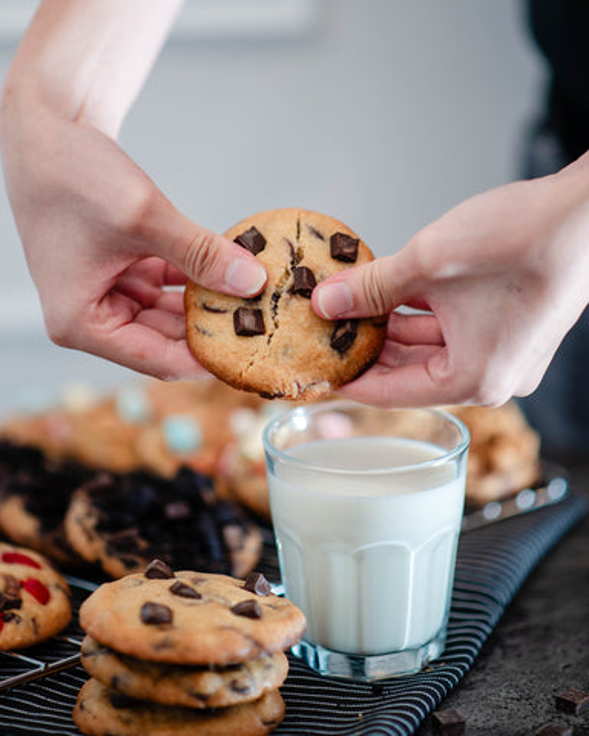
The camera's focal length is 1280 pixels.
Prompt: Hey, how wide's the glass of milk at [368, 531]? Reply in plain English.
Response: 70 millimetres

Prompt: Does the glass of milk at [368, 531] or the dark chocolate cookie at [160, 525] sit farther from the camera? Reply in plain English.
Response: The dark chocolate cookie is deeper.

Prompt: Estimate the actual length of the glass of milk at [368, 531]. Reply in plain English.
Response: 106 millimetres end to end.

